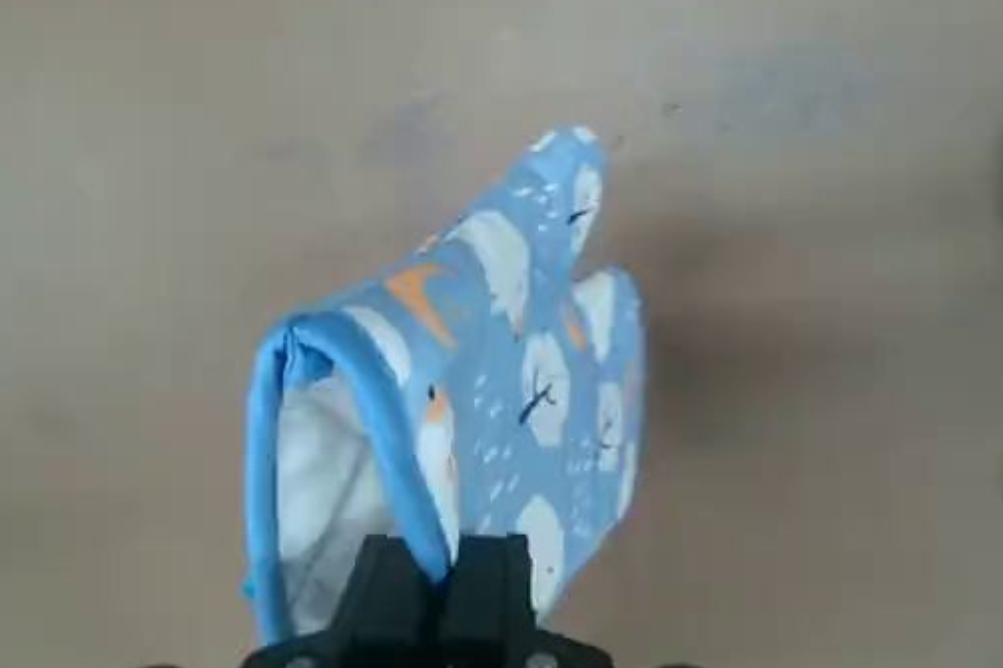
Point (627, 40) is 0 centimeters above the table.
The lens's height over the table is 45 centimeters.
